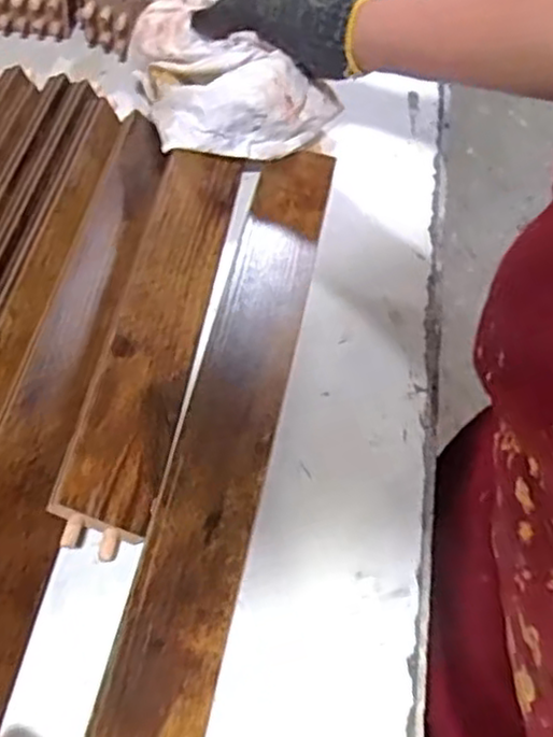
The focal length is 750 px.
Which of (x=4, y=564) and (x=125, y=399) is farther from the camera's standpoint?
(x=125, y=399)

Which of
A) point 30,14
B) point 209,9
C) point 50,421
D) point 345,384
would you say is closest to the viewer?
point 50,421

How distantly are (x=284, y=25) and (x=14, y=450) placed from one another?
0.334 m

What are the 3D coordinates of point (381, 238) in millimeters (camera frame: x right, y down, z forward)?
(72, -95, 556)

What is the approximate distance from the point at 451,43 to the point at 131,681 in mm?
413

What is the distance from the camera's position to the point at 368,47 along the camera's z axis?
506mm

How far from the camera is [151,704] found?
1.152 feet

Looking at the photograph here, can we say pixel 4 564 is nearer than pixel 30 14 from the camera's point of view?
Yes

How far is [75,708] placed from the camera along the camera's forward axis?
355 mm

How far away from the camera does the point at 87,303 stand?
45.2cm

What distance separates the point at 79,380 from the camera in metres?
0.425

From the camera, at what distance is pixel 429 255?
21.96 inches

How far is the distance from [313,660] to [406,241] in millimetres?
304

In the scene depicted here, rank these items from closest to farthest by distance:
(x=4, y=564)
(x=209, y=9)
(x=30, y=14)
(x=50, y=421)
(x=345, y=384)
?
1. (x=4, y=564)
2. (x=50, y=421)
3. (x=345, y=384)
4. (x=209, y=9)
5. (x=30, y=14)

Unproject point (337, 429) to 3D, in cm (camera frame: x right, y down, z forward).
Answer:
(3.4, 3.6, 46.3)

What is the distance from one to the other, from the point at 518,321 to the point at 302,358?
0.250m

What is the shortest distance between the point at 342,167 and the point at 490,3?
0.152 m

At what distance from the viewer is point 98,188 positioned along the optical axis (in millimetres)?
492

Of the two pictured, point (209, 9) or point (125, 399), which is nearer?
point (125, 399)

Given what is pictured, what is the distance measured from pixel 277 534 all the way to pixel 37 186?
269mm

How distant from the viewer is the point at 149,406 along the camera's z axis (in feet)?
1.405

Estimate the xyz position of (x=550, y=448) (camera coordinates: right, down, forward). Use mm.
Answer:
(75, 22, 224)

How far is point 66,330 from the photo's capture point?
1.423ft
